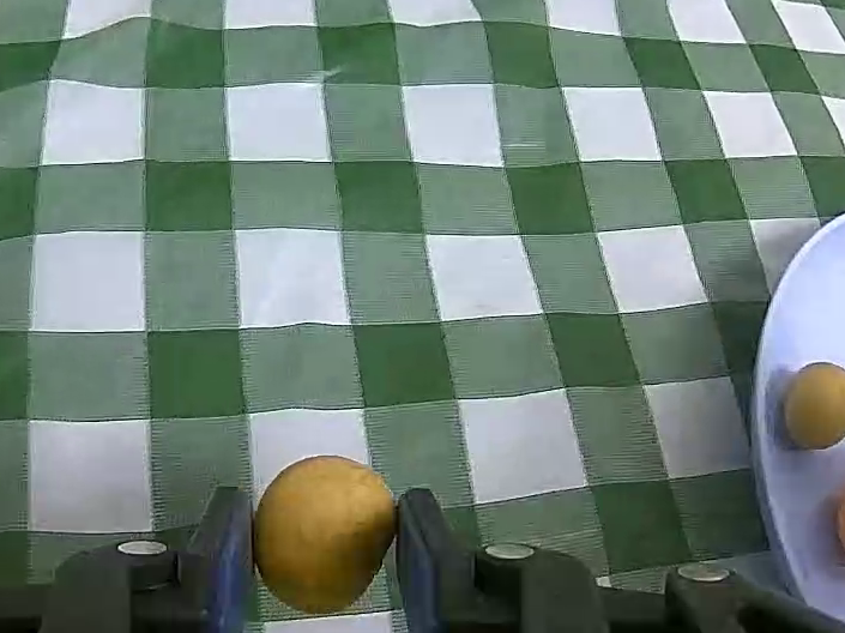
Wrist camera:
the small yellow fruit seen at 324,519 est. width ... 2.2 centimeters
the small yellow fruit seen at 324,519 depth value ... 13.8 centimeters
